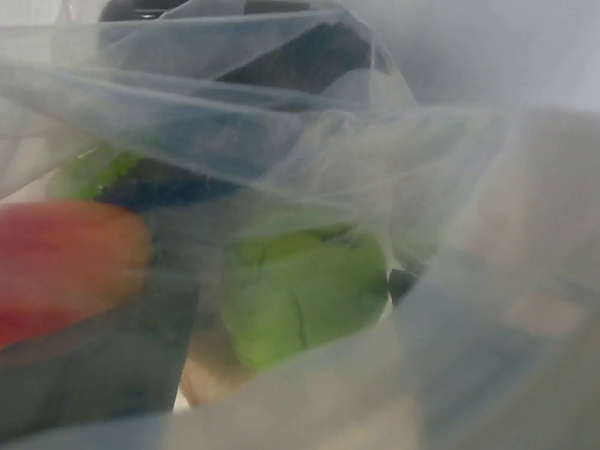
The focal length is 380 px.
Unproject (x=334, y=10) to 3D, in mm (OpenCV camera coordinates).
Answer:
(14, -89, 159)

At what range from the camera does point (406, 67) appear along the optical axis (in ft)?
0.527

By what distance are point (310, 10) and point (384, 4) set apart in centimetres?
3.0

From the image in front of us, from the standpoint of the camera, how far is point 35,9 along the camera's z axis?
19.4cm

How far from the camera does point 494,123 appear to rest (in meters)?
0.161

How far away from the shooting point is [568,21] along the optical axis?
14.2 cm

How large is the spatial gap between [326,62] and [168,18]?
0.073 metres

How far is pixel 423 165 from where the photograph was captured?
0.549 ft

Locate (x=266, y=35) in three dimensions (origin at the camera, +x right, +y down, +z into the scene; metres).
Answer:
(-0.014, -0.080, 0.161)

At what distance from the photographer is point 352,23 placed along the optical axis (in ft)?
0.522

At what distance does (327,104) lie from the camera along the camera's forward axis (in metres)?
0.165

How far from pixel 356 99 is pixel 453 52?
4.3 centimetres

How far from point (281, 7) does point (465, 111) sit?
0.089m

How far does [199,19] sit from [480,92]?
124 mm

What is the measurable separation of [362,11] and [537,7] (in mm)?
66

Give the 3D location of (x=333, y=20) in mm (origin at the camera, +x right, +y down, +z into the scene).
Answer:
(14, -85, 158)

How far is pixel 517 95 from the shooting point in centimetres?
15.4

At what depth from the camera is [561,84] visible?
5.85 inches
